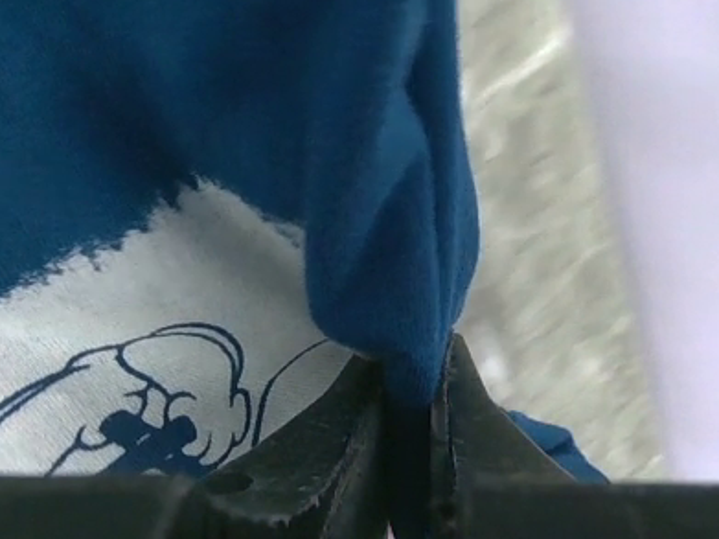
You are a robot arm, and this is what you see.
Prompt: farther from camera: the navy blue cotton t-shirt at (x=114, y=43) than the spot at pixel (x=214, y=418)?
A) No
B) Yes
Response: A)

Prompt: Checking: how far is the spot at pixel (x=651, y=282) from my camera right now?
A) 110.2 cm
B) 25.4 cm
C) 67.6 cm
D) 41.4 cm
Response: B)

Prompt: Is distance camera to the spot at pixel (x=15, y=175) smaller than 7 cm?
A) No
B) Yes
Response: A)

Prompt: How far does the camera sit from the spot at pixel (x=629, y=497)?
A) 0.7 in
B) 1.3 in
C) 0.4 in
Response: B)

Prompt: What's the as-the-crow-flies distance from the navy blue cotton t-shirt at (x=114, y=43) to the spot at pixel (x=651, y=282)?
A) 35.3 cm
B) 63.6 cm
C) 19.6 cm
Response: C)

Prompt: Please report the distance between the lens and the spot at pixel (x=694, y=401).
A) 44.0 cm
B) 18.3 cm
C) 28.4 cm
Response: C)

